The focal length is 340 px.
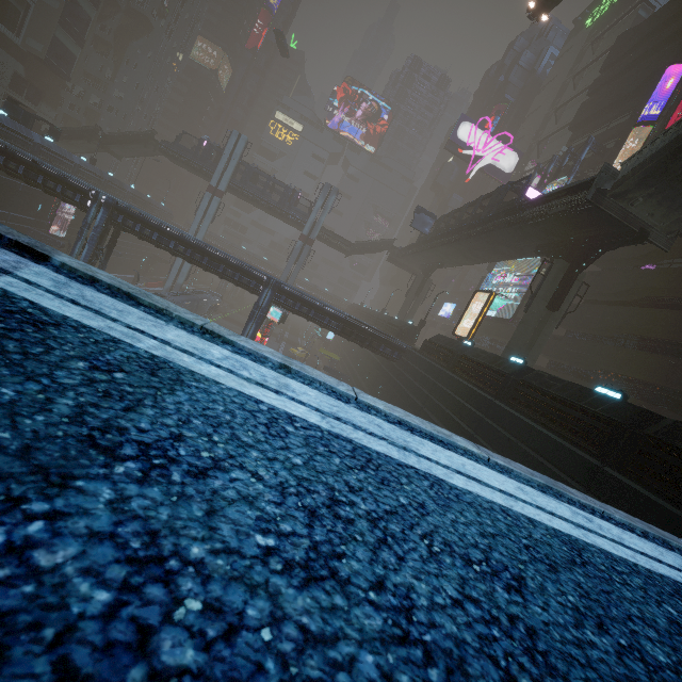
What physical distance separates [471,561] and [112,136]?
204 feet

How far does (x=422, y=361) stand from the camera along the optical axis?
83.5 ft

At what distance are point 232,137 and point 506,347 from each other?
148ft

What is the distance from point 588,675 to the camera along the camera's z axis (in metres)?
0.94

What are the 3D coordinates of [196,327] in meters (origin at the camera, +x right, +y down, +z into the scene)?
(-1.02, -0.09, 2.40)

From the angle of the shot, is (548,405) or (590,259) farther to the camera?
(590,259)

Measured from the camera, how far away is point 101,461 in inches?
32.4

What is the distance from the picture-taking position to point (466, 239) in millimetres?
31469

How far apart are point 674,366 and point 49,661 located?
90.6 ft

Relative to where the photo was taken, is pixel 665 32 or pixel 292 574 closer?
pixel 292 574

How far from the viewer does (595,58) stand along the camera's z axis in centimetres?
5434

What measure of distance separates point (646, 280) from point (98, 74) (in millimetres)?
90647

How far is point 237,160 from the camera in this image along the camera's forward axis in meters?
47.2

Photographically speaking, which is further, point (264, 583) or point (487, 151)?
point (487, 151)

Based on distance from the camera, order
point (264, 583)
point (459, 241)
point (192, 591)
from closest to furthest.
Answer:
point (192, 591)
point (264, 583)
point (459, 241)

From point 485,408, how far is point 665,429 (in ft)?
23.1

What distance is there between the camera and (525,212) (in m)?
22.8

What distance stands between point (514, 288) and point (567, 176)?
12.3m

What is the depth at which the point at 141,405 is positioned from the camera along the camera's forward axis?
113 cm

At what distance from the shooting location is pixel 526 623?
1019 millimetres

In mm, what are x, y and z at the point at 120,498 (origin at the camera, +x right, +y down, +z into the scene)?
(-486, 347, 752)

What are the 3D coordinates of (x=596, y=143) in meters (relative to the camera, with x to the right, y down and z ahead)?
(26.45, -20.49, 35.34)

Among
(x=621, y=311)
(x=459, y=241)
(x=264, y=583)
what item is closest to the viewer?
(x=264, y=583)
